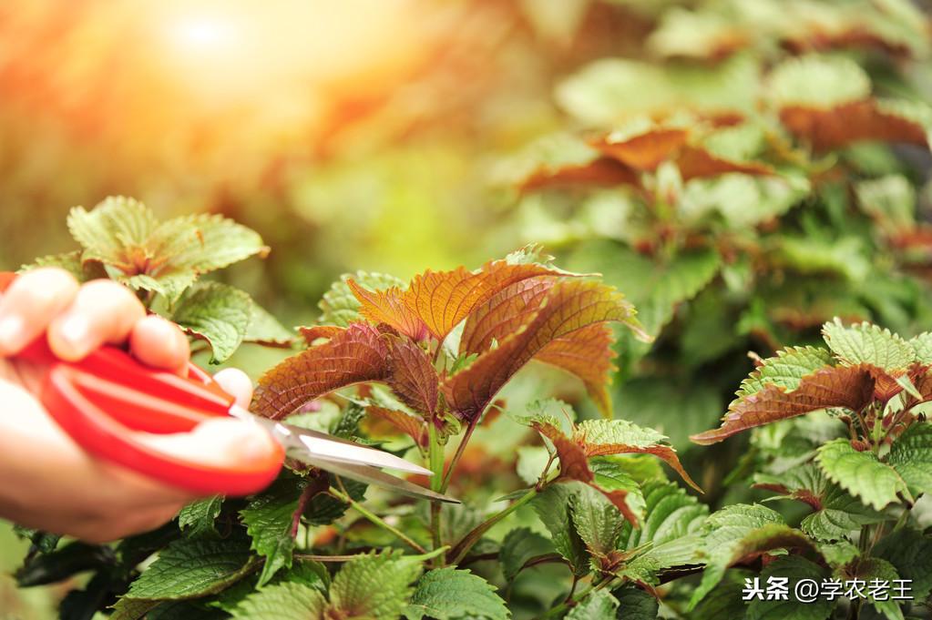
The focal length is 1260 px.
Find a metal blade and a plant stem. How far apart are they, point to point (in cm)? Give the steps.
Metal blade: at (327, 445), depth ≈ 43.1 cm
Plant stem: at (435, 480), depth ≈ 48.2 cm
Gap across the image ≈ 4.0 cm
Depth gap = 48.2 − 43.1 = 5.1 cm
Total distance = √(gap across the image² + depth gap²) = √(4.0² + 5.1²) = 6.5 cm
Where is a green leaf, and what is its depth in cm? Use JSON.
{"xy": [193, 570], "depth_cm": 45.9}
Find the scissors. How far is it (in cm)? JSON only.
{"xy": [178, 407], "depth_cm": 40.0}
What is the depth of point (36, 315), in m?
0.394
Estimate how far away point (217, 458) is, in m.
0.389
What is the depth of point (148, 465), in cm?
38.2
